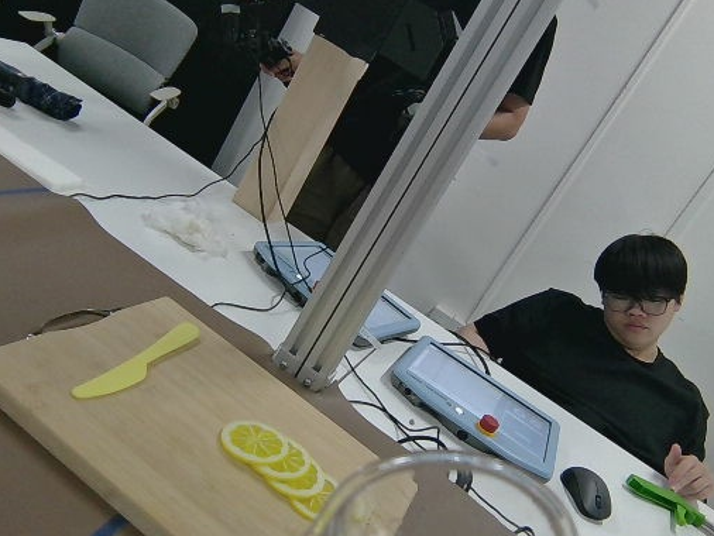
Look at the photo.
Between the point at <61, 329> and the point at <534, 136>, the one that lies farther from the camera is the point at <534, 136>.
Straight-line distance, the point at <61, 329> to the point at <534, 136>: 2.1 metres.
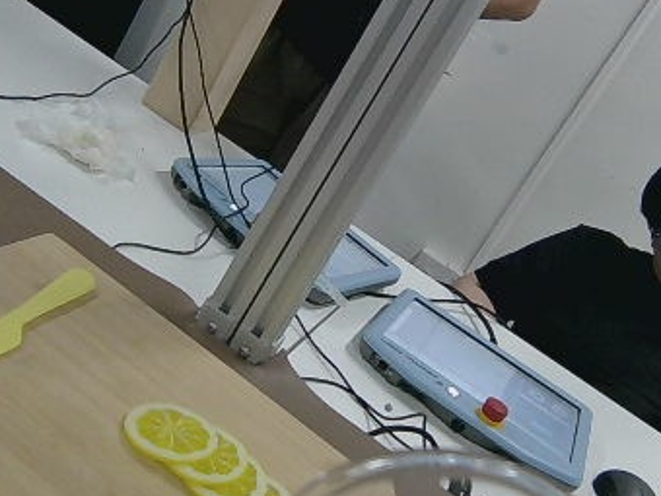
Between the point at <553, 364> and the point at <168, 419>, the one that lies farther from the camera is the point at <553, 364>.
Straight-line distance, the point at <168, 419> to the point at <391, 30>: 0.3 metres.
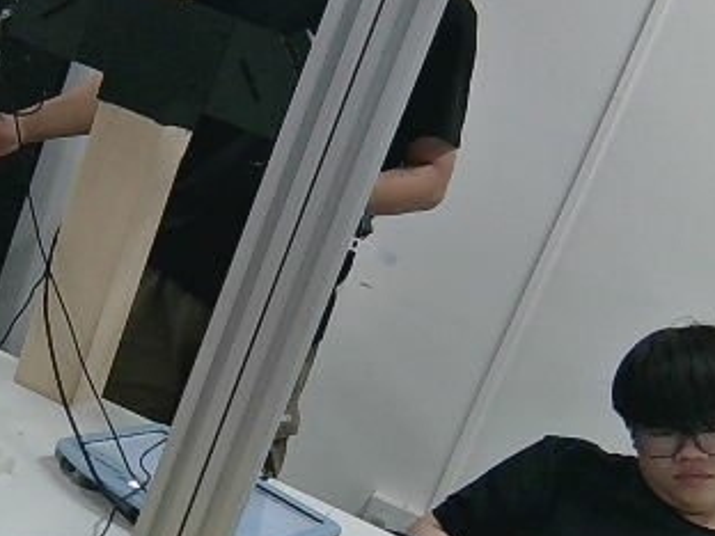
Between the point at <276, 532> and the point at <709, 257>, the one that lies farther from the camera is the point at <709, 257>.
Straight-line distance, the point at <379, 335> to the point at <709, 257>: 0.8 metres.
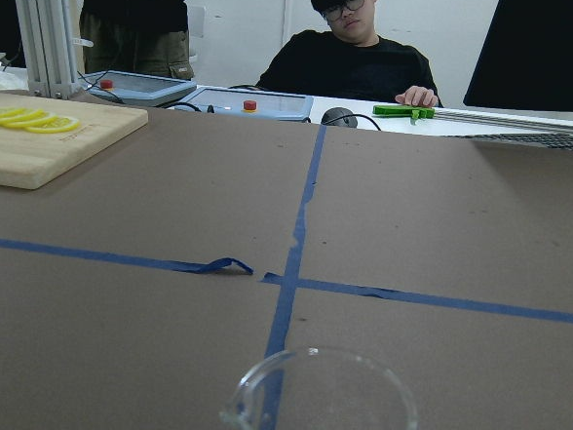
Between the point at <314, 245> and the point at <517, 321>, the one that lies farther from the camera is the point at <314, 245>.
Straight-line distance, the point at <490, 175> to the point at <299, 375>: 0.4 metres.
